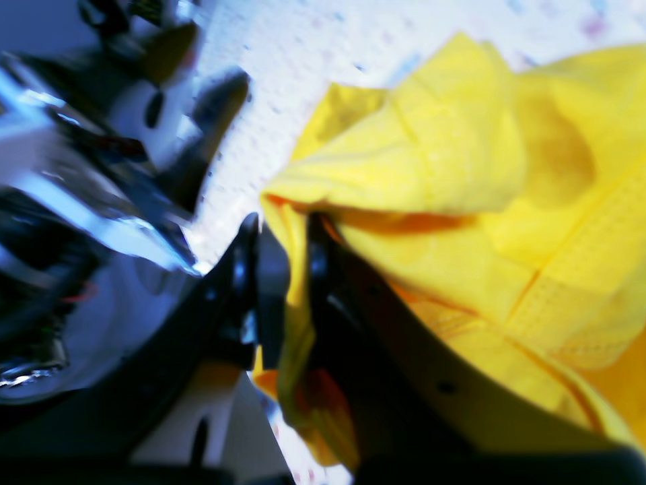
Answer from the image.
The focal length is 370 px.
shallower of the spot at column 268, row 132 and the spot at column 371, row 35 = spot at column 371, row 35
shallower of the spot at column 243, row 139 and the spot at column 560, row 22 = spot at column 560, row 22
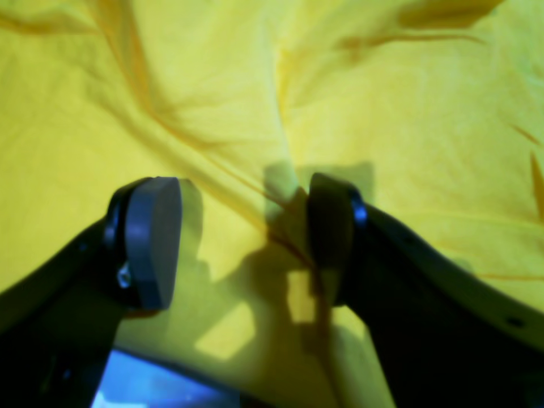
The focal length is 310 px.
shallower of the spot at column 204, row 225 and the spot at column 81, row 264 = spot at column 81, row 264
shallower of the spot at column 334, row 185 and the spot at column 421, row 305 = spot at column 421, row 305
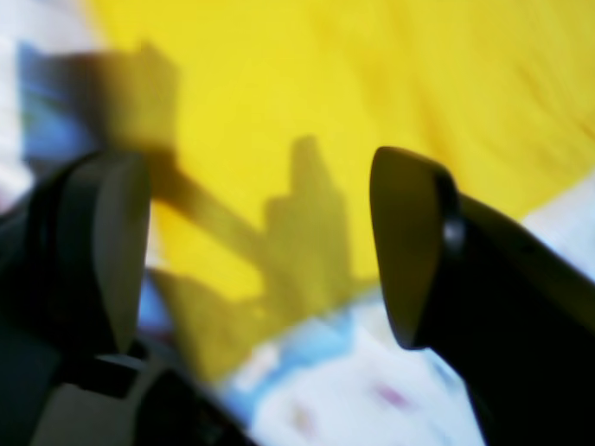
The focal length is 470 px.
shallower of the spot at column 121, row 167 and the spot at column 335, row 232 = spot at column 121, row 167
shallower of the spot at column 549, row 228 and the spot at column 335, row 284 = spot at column 335, row 284
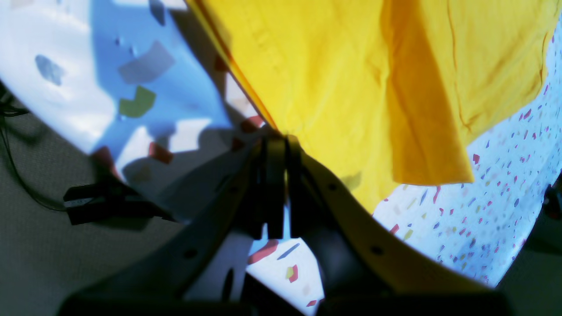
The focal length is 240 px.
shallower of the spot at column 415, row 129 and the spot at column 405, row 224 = spot at column 415, row 129
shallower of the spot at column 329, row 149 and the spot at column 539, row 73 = spot at column 329, row 149
